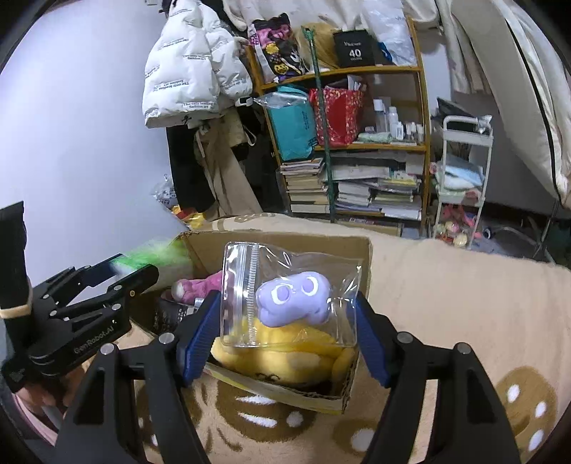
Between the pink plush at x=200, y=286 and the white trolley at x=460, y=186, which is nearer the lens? The pink plush, it seems.
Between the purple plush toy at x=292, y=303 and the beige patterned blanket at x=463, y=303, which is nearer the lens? The purple plush toy, it seems.
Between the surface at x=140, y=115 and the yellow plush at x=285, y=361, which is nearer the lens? The yellow plush at x=285, y=361, it seems.
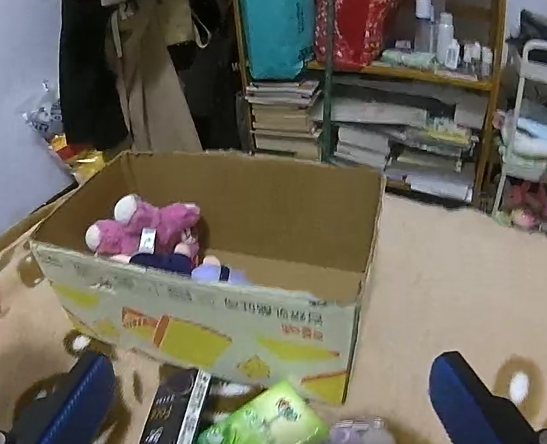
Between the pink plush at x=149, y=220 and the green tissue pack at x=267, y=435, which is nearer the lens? The green tissue pack, it seems.
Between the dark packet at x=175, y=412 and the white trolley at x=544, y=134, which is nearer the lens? The dark packet, it seems.
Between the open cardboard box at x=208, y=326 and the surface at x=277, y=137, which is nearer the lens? The open cardboard box at x=208, y=326, it seems.
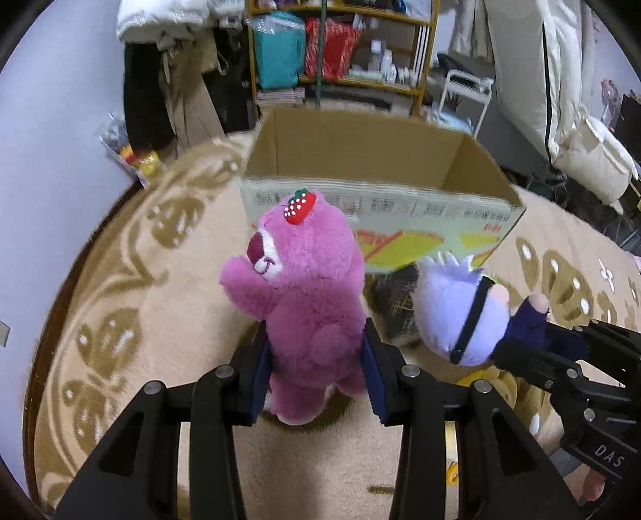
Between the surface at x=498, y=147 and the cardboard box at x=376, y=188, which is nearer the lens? The cardboard box at x=376, y=188, it seems.
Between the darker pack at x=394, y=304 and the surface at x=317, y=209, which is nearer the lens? The surface at x=317, y=209, it seems.
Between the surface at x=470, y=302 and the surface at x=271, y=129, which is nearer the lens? The surface at x=470, y=302, it seems.
